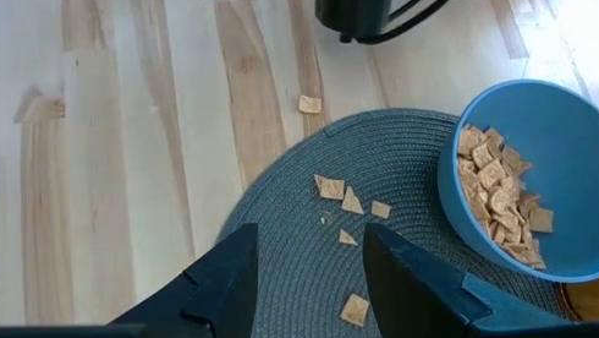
Question: Report the depth value at pixel <40, 110>. I need it in m. A rough figure will do. Number only.
Answer: 0.31

Question: How much distance separates the camera from pixel <415, 127> (m)? A rough figure will do. Number only.
Answer: 0.36

Question: Camera distance of pixel <325, 281> (m)? A rough figure will do. Number only.
Answer: 0.31

Question: From where this photo was taken, how far away is pixel <86, 96> (m)? A rough figure will do. Number only.
Answer: 0.32

Question: Determine whether pixel <374, 134> or pixel <297, 306> is closer to the camera.
Answer: pixel <297, 306>

Question: In this picture, how far from the camera is pixel <550, 187> (m)? A rough figure will do. Number only.
Answer: 0.35

